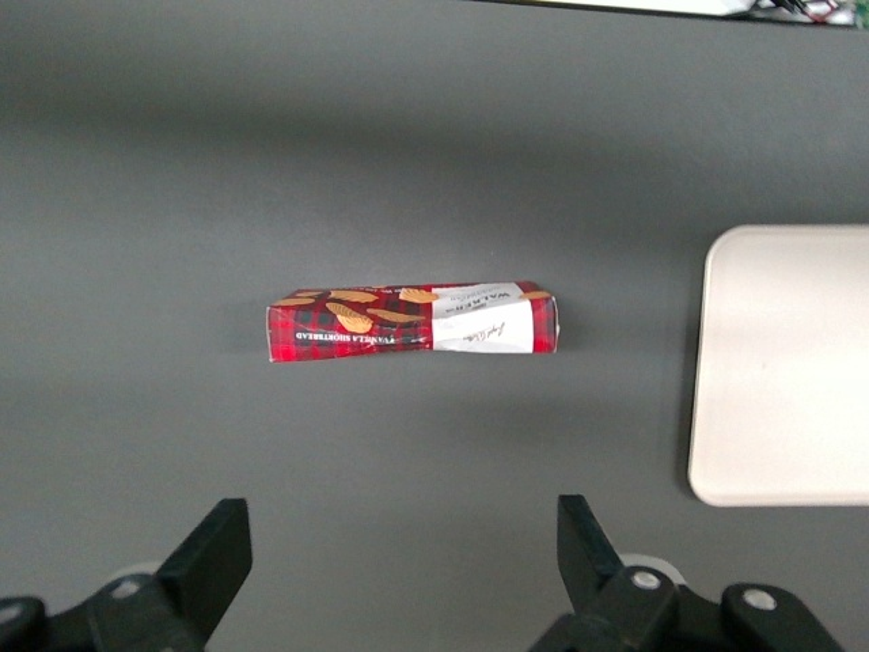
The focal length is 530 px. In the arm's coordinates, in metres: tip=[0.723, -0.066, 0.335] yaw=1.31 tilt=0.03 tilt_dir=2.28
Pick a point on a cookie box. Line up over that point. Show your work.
Cookie box: pixel (410, 322)
Going straight down, the gripper lands at: (416, 341)
Gap right in the image ≈ -0.002 m
Gap up in the image ≈ 0.028 m
Image right, in the arm's axes = (cos(yaw), sin(yaw)) = (cos(1.31), sin(1.31)) = (0.258, 0.966)
Image up, in the arm's axes = (-sin(yaw), cos(yaw)) = (-0.966, 0.258)
Move = gap right * image right + gap up * image up = -0.002 * (0.258, 0.966) + 0.028 * (-0.966, 0.258) = (-0.028, 0.005) m
Target = tip + move = (0.723, -0.066) + (-0.028, 0.005) = (0.695, -0.061) m
Length of the move = sqrt((-0.028)^2 + 0.005^2) = 0.028 m
Lined up to begin with (within 0.02 m)? 0.028 >= 0.02, so no
